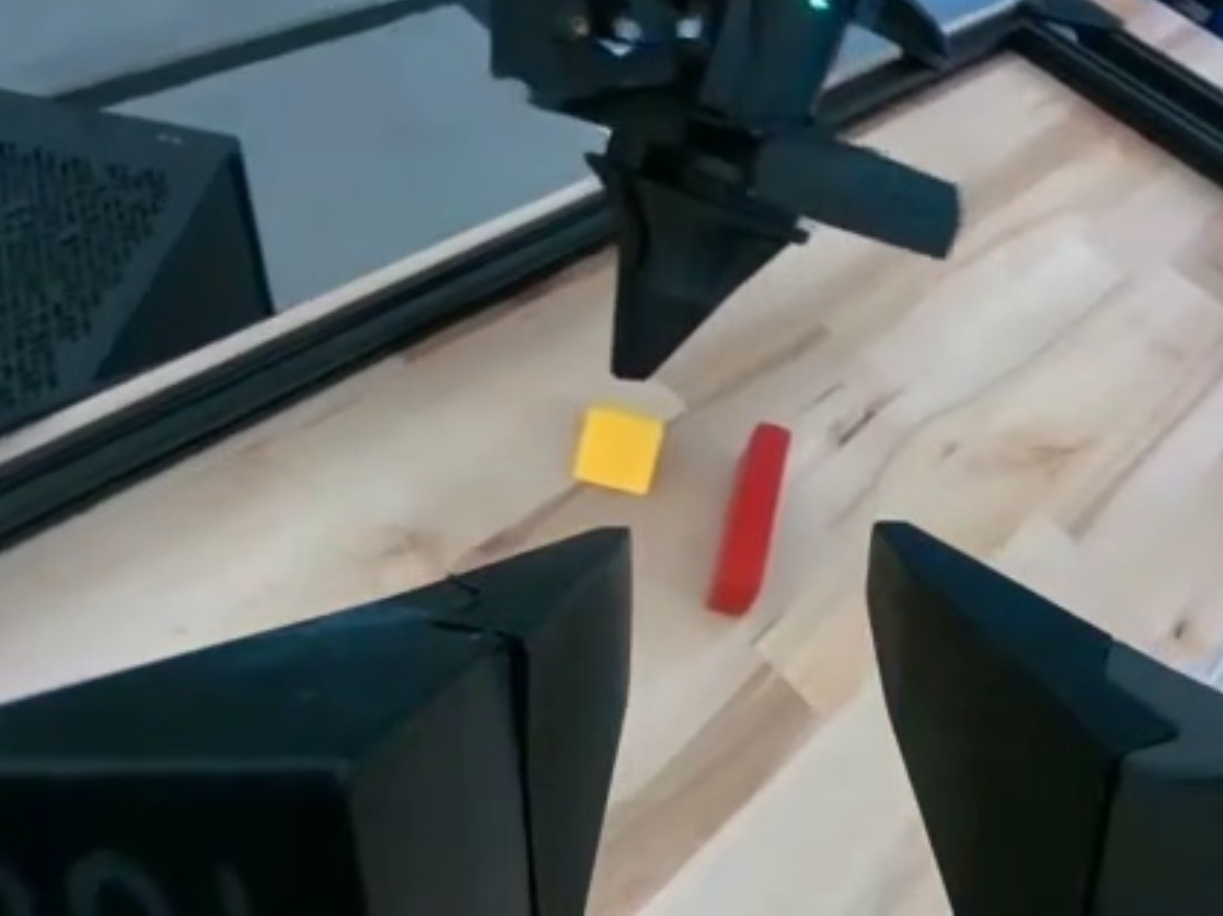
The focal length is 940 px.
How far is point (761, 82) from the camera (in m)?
0.278
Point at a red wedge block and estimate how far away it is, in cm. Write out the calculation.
Position in the image: (764, 455)
Opposite edges: (730, 614), (772, 425)
Apparent span = √((772 - 730)² + (614 - 425)²) = 194 px
Real span ≈ 7.9 cm
Depth = focal length · real span / apparent span = 940 · 7.9 / 194 = 38.3 cm
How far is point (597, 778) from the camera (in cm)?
8.4
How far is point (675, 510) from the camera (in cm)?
37.5
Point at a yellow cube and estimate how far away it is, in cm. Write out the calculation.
Position in the image: (617, 452)
Opposite edges: (582, 440), (658, 459)
Apparent span = √((658 - 582)² + (459 - 440)²) = 78 px
Real span ≈ 3.1 cm
Depth = focal length · real span / apparent span = 940 · 3.1 / 78 = 37.4 cm
